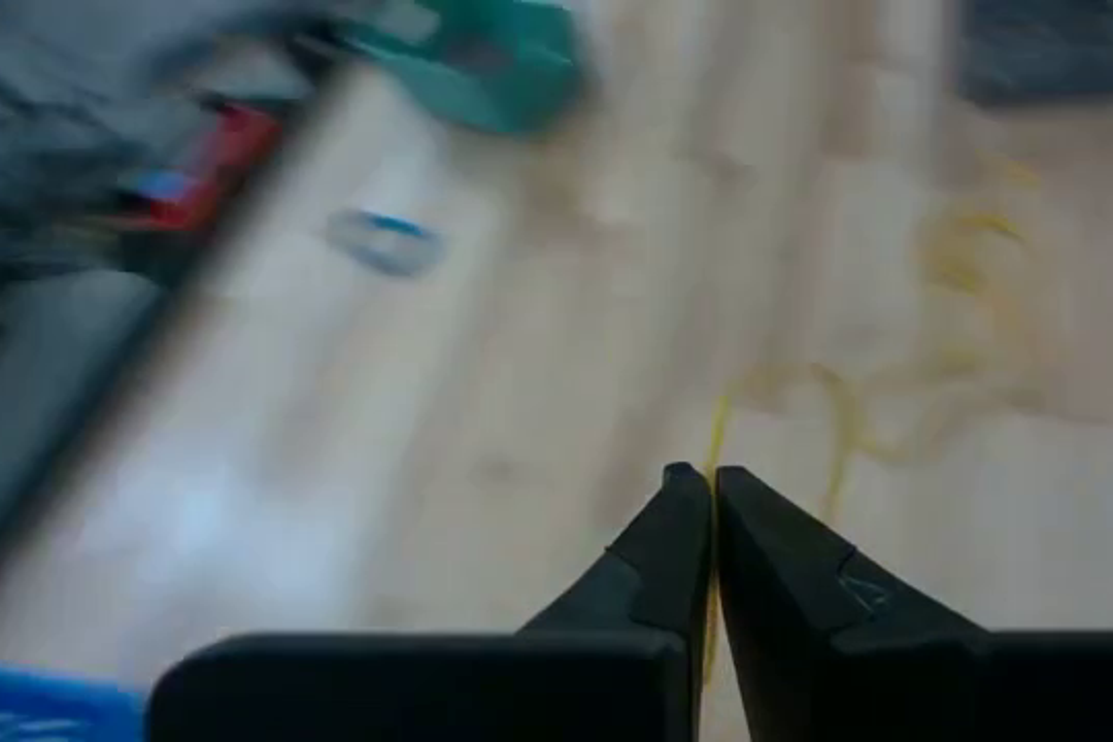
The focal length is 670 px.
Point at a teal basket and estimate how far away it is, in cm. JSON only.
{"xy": [483, 81], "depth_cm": 39.3}
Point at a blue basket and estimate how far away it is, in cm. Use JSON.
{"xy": [52, 710], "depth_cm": 25.0}
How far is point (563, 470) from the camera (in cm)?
30.3
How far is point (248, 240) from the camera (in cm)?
46.6
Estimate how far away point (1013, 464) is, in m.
0.251
